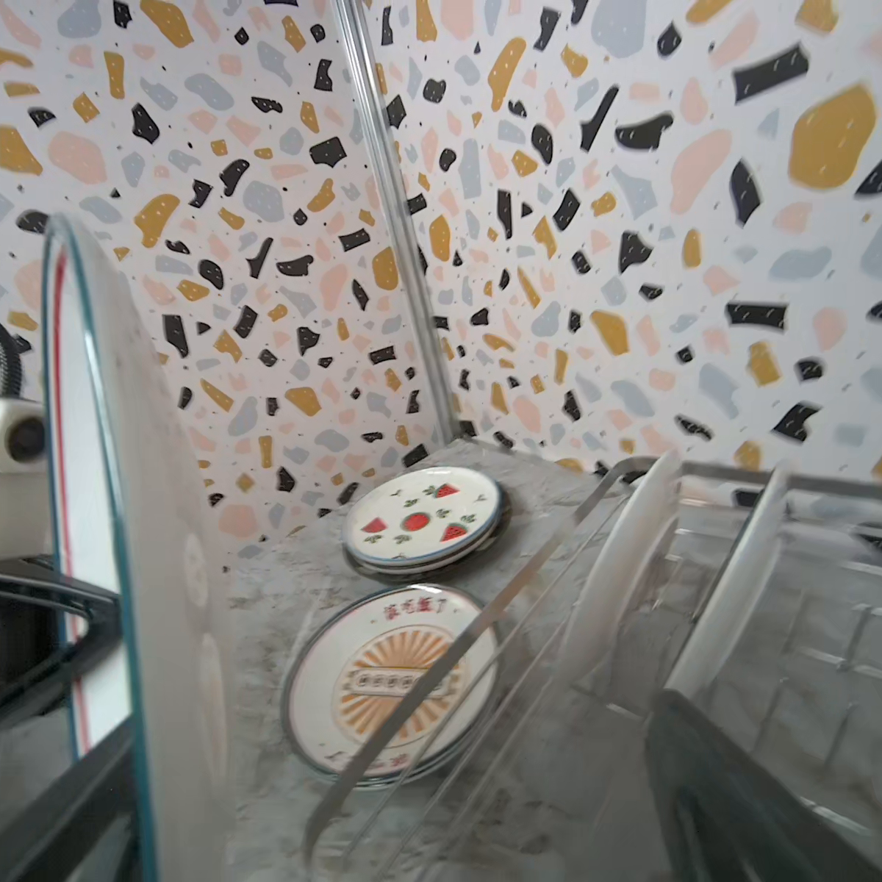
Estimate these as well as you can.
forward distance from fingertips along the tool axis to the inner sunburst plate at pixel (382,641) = 285 millimetres
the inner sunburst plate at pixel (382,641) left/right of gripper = left
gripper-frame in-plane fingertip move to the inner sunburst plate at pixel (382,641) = left: 26 millimetres, down: 296 millimetres
